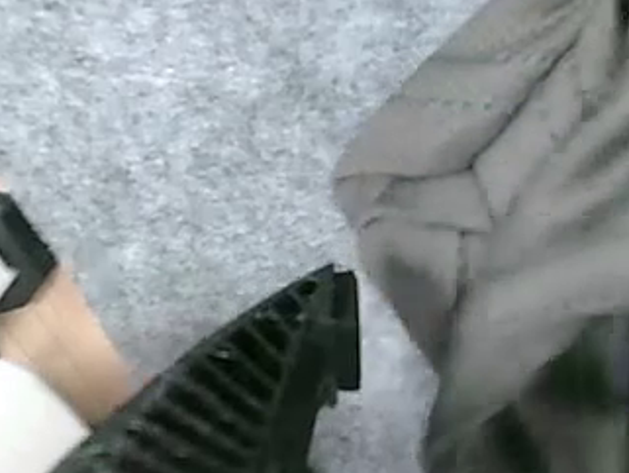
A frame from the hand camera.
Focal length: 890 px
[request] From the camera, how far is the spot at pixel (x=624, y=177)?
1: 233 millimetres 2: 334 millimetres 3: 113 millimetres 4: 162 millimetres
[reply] 3
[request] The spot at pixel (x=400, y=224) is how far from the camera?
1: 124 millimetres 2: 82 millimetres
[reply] 1
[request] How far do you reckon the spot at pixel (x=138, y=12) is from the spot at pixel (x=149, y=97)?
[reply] 13 millimetres
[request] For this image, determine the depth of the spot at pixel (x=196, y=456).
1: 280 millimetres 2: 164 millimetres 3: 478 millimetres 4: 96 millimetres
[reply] 4
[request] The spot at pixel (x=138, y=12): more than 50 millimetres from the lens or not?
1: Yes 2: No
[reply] 1
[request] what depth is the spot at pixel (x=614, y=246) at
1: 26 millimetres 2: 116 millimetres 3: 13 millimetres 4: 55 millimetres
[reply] 2
